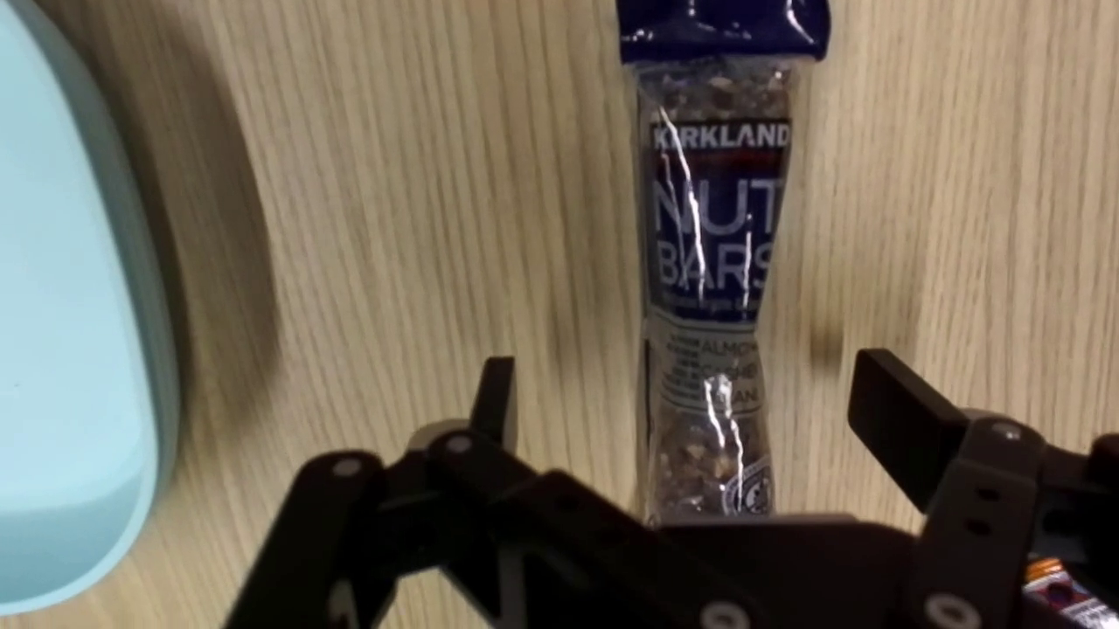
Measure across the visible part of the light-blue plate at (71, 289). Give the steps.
Physical size ≈ 13.4 cm
Opposite edges: (90, 74), (90, 586)
Size in pixels = 586 − 74 = 512 px
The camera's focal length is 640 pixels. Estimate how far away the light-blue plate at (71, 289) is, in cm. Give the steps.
Depth = focal length × physical size / size in pixels = 640 × 13.4 / 512 = 16.8 cm
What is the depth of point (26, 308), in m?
0.182
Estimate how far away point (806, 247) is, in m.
0.167
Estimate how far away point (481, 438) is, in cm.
11.3
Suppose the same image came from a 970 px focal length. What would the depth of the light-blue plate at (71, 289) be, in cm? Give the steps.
Depth = focal length × physical size / size in pixels = 970 × 13.4 / 512 = 25.4 cm
